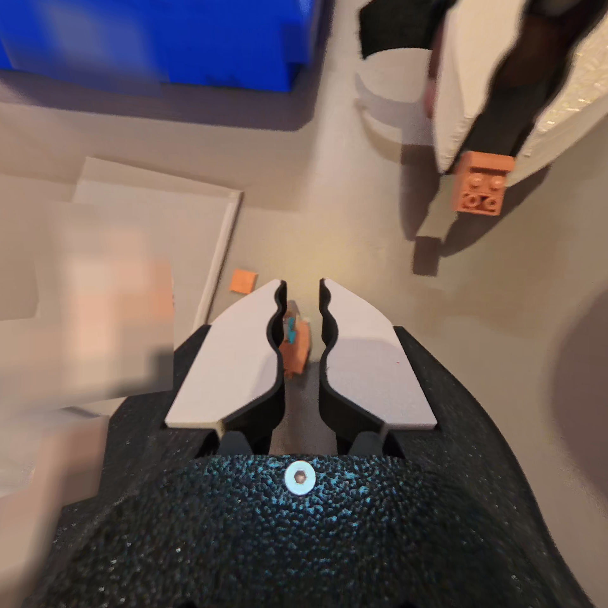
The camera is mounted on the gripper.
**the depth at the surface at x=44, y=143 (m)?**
The surface at x=44, y=143 sits about 0.204 metres away.

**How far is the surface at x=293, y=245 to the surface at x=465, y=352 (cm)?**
I'd say 13.5 centimetres.

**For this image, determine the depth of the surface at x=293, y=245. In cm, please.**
Estimated at 18.1 centimetres.

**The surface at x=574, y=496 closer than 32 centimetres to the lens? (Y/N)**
Y.

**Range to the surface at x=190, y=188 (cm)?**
18.8 centimetres from the camera.

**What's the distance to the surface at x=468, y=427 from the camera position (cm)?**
Roughly 6.2 centimetres.

